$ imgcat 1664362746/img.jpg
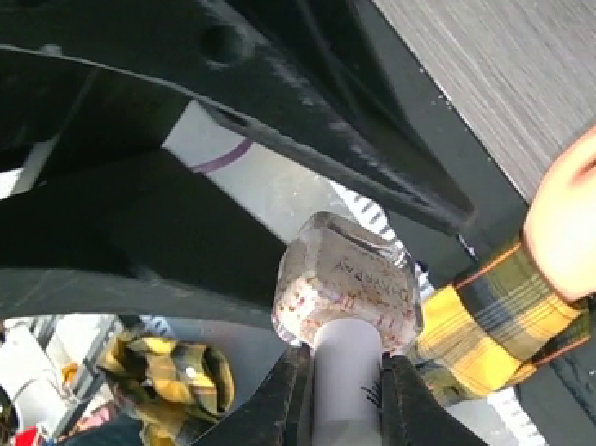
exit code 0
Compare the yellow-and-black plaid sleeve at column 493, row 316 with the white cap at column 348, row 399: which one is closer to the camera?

The white cap.

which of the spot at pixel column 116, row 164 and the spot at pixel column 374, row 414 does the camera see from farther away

The spot at pixel column 116, row 164.

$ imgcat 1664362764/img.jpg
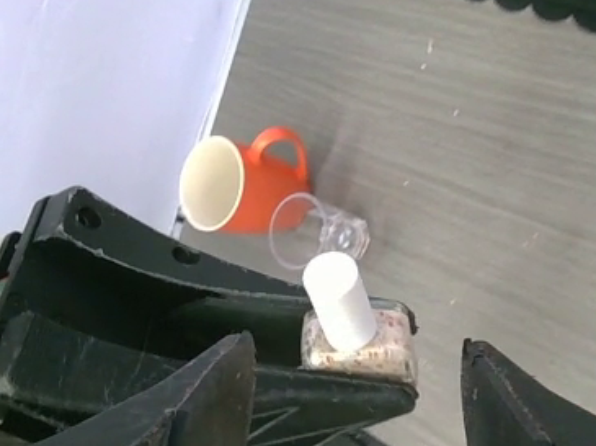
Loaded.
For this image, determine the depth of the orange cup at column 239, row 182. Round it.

Approximately 24 inches.

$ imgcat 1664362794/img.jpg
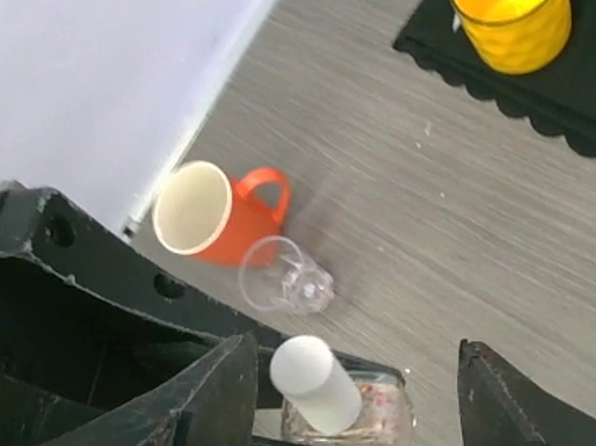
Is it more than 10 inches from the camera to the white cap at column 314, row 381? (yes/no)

No.

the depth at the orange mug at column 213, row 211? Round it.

Approximately 23 inches.

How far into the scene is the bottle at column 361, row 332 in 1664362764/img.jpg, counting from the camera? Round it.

Approximately 8 inches.

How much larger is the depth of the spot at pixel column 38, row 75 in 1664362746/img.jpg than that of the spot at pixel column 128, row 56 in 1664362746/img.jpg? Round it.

Approximately 1 inch.

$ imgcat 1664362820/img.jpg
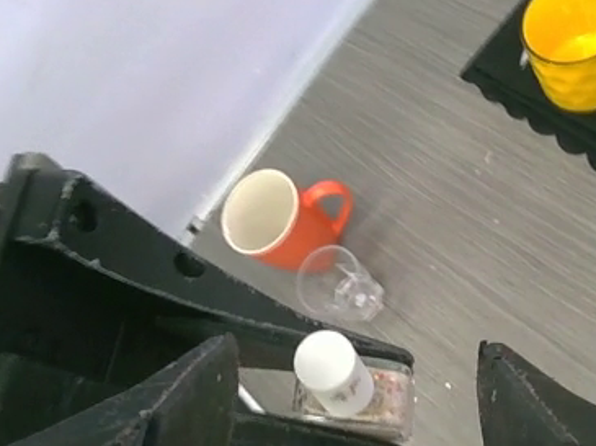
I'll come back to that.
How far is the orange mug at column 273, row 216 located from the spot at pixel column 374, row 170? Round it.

Approximately 5 inches.

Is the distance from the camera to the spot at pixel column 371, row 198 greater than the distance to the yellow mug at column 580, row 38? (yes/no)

Yes.

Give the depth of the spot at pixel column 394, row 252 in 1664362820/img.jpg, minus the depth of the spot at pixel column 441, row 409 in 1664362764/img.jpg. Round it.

4 inches.

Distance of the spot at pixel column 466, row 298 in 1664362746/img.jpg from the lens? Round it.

Approximately 16 inches.

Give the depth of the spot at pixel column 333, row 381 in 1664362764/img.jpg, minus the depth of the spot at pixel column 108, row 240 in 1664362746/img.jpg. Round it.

2 inches.

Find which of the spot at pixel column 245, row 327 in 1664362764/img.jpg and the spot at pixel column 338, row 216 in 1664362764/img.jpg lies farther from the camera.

The spot at pixel column 338, row 216 in 1664362764/img.jpg.

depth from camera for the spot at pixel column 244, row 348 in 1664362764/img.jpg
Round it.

Approximately 6 inches.

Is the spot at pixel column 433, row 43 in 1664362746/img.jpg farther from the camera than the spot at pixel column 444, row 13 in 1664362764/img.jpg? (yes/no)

No.

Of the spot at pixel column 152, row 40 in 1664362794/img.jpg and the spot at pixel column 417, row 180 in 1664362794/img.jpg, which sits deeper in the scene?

The spot at pixel column 152, row 40 in 1664362794/img.jpg.

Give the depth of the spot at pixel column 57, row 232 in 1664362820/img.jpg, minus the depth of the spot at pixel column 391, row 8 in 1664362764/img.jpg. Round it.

-17 inches.

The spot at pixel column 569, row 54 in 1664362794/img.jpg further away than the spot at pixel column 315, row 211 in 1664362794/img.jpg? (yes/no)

No.

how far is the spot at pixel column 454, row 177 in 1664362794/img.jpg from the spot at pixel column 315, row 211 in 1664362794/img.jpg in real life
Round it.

Approximately 5 inches.

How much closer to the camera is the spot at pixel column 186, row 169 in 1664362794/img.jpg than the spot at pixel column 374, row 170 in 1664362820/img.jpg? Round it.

4 inches.

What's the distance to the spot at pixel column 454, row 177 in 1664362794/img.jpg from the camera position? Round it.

Approximately 22 inches.

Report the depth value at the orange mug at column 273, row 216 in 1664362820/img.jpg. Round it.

Approximately 25 inches.

